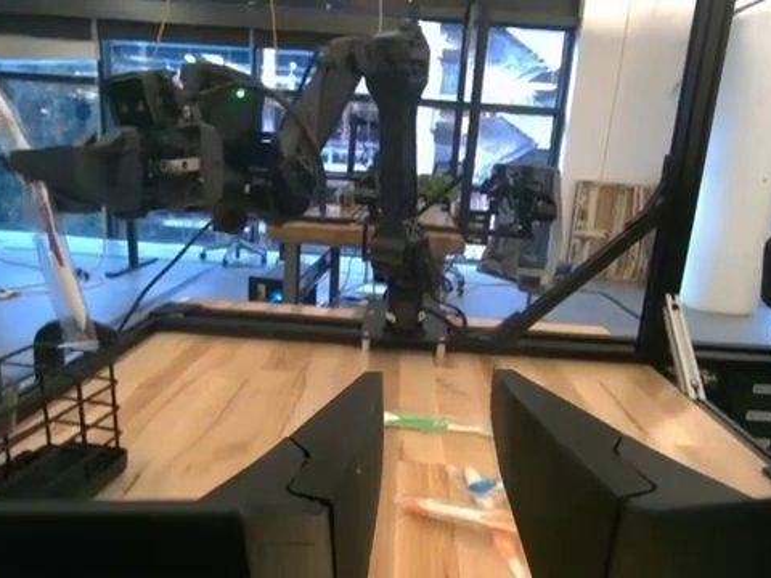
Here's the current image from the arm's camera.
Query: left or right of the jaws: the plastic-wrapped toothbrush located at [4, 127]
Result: Left
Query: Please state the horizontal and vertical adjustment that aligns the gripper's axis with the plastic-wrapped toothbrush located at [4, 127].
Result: Left by 261 millimeters; up by 43 millimeters
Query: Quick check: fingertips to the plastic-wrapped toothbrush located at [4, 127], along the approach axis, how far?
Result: 248 millimeters
